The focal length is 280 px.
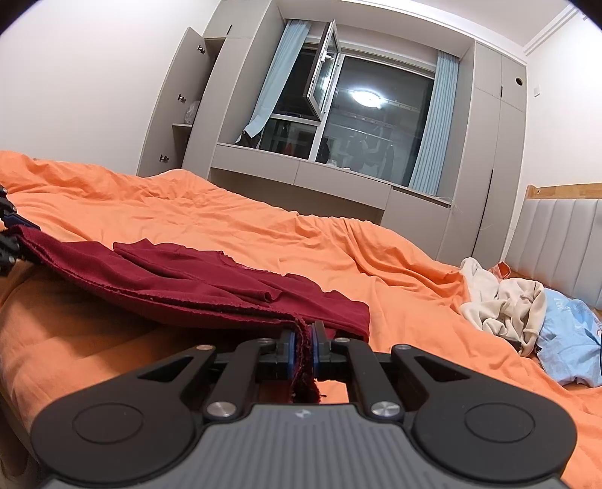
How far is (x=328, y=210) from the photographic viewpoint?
2.05 m

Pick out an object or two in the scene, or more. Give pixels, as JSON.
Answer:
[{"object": "bed", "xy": [263, 240]}, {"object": "padded headboard", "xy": [557, 233]}, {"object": "curtained window", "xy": [376, 124]}]

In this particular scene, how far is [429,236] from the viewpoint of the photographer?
6.041 feet

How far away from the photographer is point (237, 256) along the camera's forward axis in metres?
0.69

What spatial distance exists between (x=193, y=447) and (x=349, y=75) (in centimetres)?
311.7

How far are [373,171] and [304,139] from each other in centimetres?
75.0

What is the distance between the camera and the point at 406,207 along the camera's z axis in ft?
6.03

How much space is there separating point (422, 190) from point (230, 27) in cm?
227.4

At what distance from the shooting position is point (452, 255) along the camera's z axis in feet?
6.00

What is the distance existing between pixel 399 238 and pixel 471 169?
1.27m

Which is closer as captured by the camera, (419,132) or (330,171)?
(330,171)

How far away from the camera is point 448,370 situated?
0.236 ft

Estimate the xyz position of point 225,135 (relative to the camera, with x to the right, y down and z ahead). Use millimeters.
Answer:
(-636, -1026, 2033)

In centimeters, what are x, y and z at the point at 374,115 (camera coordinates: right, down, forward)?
(71.8, -149.0, 250.1)

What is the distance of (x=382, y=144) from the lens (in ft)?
8.40

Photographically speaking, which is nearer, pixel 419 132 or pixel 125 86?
pixel 125 86

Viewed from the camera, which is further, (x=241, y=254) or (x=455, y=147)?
(x=455, y=147)

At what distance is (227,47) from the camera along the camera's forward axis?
1.80 metres
